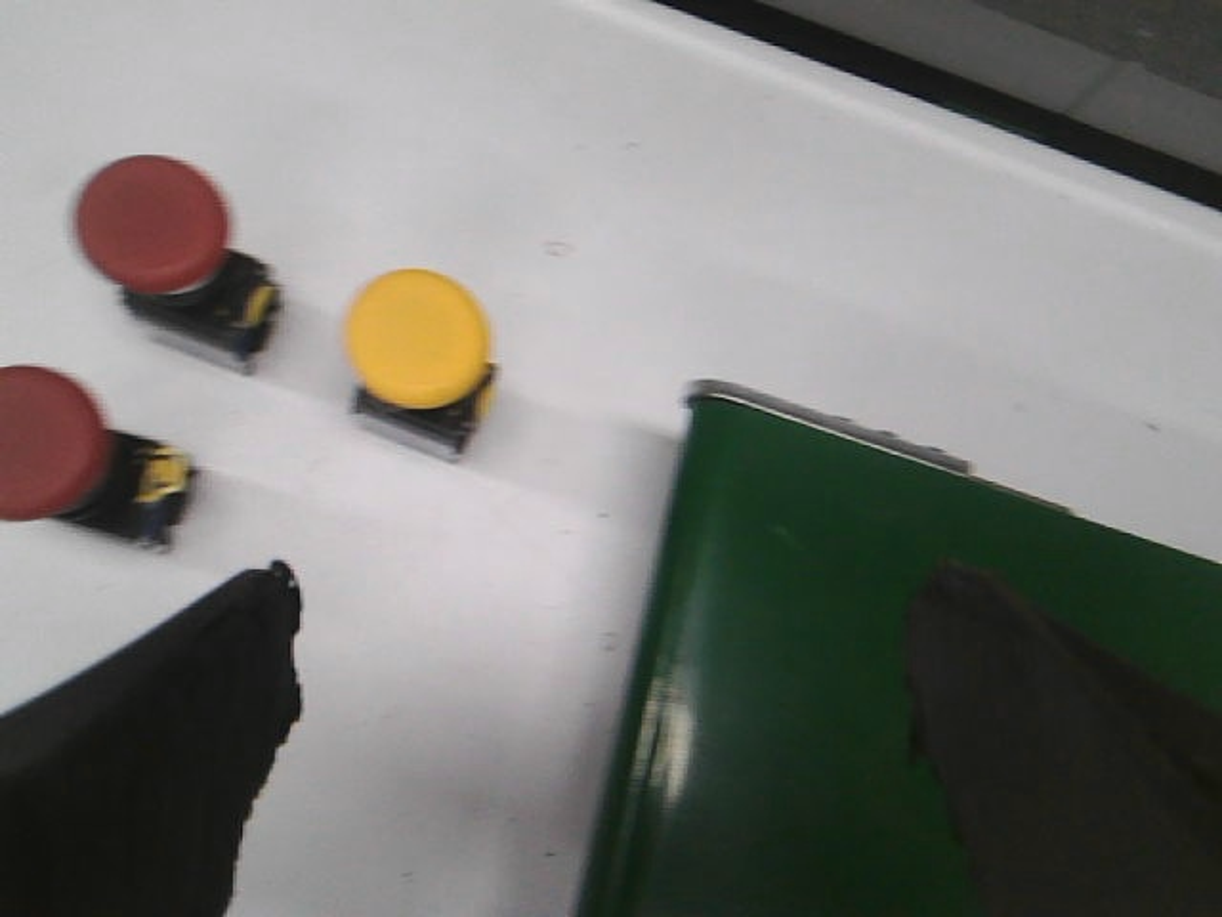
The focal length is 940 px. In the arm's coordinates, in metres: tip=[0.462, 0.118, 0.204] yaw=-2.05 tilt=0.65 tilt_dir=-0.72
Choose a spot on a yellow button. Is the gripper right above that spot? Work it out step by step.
Yellow button: at (417, 329)
Where the gripper would land: (481, 683)
Offset right in the picture ≈ -0.029 m
Offset up in the picture ≈ 0.089 m
Picture right, in the arm's axes = (cos(yaw), sin(yaw)) = (cos(-2.05), sin(-2.05)) = (-0.461, -0.887)
Picture up, in the arm's axes = (-sin(yaw), cos(yaw)) = (0.887, -0.461)
Move = offset right · picture right + offset up · picture up = -0.029 · (-0.461, -0.887) + 0.089 · (0.887, -0.461) = (0.092, -0.015) m
Goal = tip + move = (0.462, 0.118) + (0.092, -0.015) = (0.554, 0.103) m
Distance to move = √(0.092² + (-0.015)²) = 0.093 m
Lined up (within 0.02 m)? 0.093 ≥ 0.02, so no
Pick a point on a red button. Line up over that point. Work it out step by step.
Red button: at (149, 214)
Where the gripper would land: (481, 683)
Offset right in the picture ≈ -0.097 m
Offset up in the picture ≈ 0.113 m
Picture right, in the arm's axes = (cos(yaw), sin(yaw)) = (cos(-2.05), sin(-2.05)) = (-0.461, -0.887)
Picture up, in the arm's axes = (-sin(yaw), cos(yaw)) = (0.887, -0.461)
Move = offset right · picture right + offset up · picture up = -0.097 · (-0.461, -0.887) + 0.113 · (0.887, -0.461) = (0.145, 0.034) m
Goal = tip + move = (0.462, 0.118) + (0.145, 0.034) = (0.607, 0.152) m
Distance to move = √(0.145² + 0.034²) = 0.149 m
Lined up before the move (within 0.02 m)? 0.149 ≥ 0.02, so no
